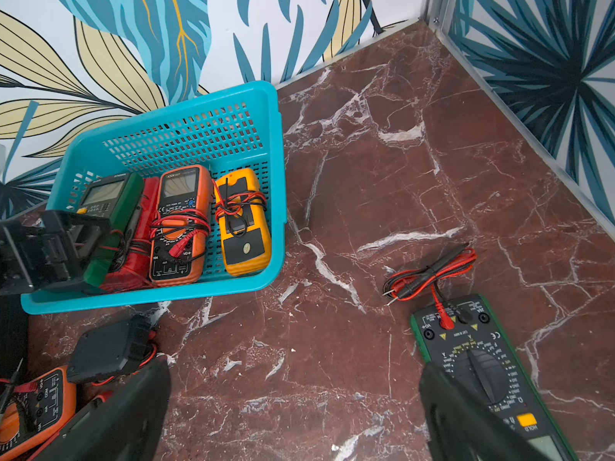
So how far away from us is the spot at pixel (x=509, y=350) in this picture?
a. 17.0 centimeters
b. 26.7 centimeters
b

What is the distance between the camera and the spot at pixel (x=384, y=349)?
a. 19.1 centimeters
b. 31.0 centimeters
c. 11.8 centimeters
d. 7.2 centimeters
b

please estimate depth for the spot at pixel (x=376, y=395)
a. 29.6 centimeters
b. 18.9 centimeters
a

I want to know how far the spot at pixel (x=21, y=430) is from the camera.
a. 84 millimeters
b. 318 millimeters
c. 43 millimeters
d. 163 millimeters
b

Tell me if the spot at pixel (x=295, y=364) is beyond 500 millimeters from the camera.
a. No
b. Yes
a

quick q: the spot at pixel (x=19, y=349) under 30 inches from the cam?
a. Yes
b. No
a

